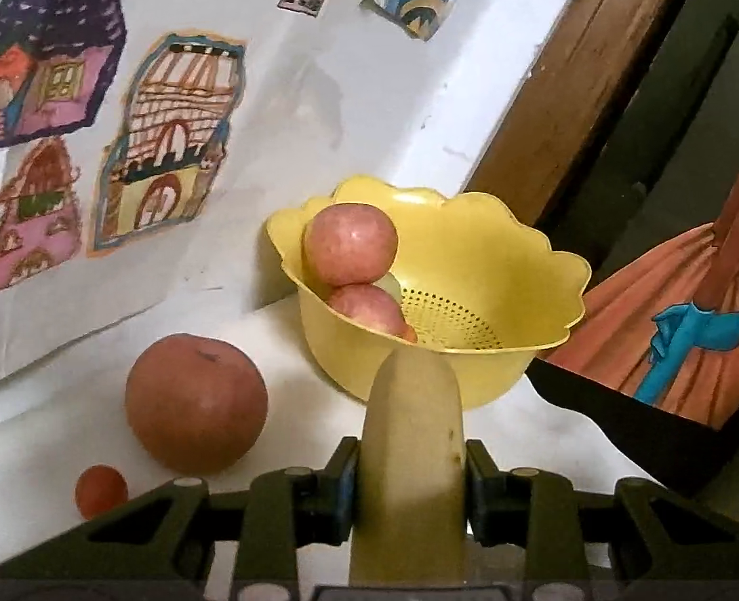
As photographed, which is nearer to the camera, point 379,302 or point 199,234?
point 199,234

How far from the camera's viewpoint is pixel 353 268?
33.3 cm

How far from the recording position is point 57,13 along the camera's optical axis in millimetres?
122

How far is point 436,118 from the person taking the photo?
1.570 ft

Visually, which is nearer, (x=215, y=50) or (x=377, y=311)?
(x=215, y=50)

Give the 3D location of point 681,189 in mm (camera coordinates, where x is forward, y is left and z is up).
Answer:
(648, -470, 177)

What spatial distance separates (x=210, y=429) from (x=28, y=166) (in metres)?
0.134

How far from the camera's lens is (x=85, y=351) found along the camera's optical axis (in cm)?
23.4

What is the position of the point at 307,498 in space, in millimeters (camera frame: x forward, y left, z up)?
(108, 15, -45)

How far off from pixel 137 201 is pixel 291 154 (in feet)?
0.417

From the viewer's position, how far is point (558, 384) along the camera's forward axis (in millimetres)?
818

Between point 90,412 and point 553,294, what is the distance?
31.0 centimetres

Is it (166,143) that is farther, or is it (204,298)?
(204,298)

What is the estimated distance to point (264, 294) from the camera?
38.8 cm

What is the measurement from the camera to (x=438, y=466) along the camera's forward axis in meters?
0.124

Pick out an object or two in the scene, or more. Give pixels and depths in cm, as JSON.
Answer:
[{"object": "white wall", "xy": [339, 83], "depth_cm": 31.1}]

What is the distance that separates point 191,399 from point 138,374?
0.029 metres

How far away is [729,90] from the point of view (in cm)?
56.9
